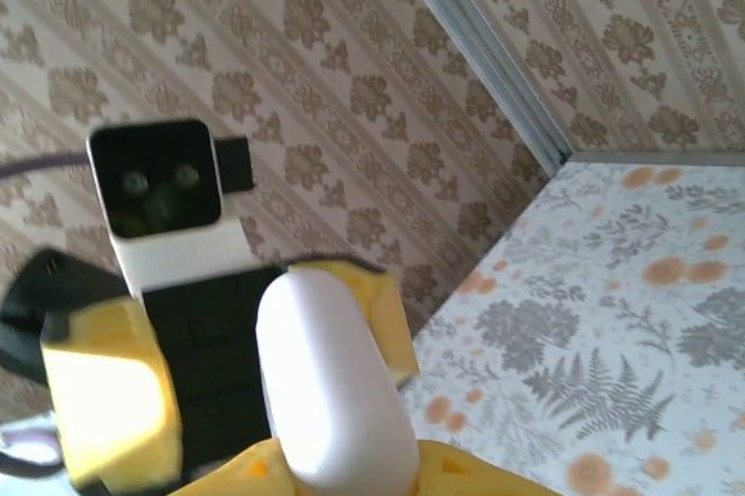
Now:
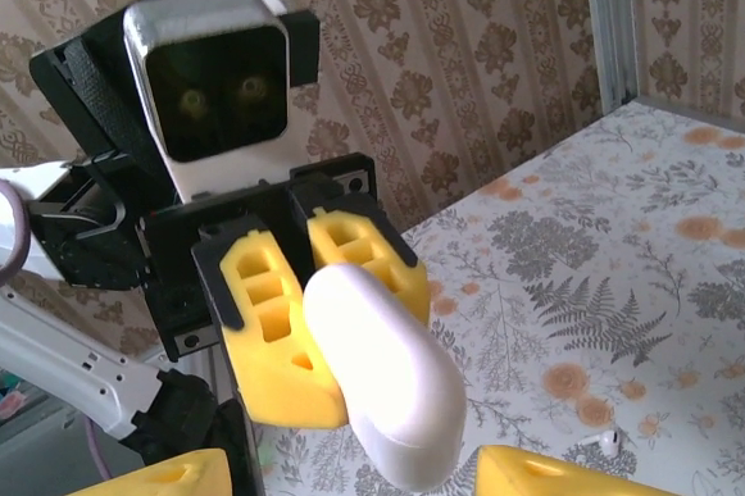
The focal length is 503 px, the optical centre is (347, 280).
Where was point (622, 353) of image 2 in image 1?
[634, 428]
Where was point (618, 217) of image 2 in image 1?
[588, 281]
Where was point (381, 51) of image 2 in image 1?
[322, 203]
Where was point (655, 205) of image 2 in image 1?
[618, 259]
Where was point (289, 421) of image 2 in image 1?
out of view
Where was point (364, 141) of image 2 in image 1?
hidden
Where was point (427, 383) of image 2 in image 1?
moved
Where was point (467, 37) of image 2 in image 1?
[395, 164]
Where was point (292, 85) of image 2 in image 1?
moved
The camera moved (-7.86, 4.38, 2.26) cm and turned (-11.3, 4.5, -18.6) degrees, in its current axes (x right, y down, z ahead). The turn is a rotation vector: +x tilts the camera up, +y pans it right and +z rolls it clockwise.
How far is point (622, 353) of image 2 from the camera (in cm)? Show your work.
Same point in image 1: (634, 428)
Lens distortion: small
Corrected for the turn = (634, 428) rotated by (11.3, -4.5, 18.6) degrees = (531, 393)
Shift in x = 531 - 622 = -91 px
Pixels from centre = 531 - 347 = 184 px
Depth = (focal length * move right - pixels from centre * move ahead) / shift = (503 * (-7.86) - 184 * 2.26) / (-91) = (-3953.58 - 415.84) / (-91) = -4369.42 / (-91) = 48.0 cm
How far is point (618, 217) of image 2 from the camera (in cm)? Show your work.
Same point in image 1: (588, 281)
Lens distortion: small
Corrected for the turn = (588, 281) rotated by (11.3, -4.5, 18.6) degrees = (546, 253)
Shift in x = 546 - 618 = -72 px
Pixels from centre = 546 - 347 = 199 px
Depth = (focal length * move right - pixels from centre * move ahead) / shift = (503 * (-7.86) - 199 * 2.26) / (-72) = (-3953.58 - 449.74) / (-72) = -4403.32 / (-72) = 61.2 cm
